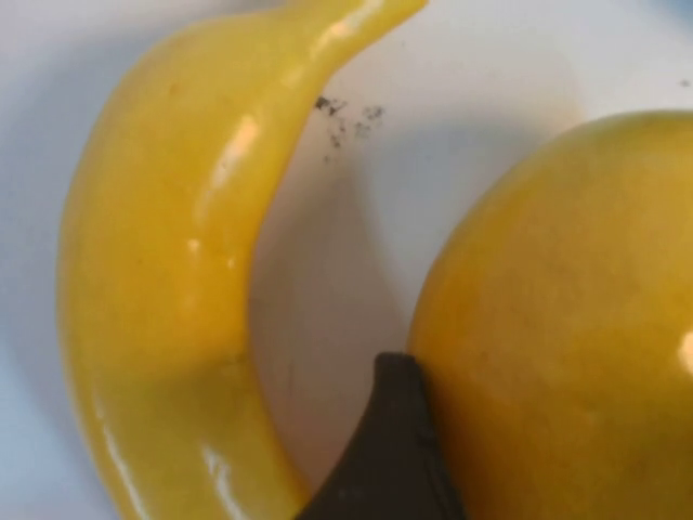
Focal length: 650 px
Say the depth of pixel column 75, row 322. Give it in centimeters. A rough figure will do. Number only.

12

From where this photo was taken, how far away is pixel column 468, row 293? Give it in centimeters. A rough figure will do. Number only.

10

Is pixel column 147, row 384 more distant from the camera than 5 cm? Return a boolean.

True

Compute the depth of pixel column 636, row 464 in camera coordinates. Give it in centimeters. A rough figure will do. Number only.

8

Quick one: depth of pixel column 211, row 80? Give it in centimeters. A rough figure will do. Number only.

12

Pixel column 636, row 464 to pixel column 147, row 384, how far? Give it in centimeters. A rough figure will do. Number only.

8

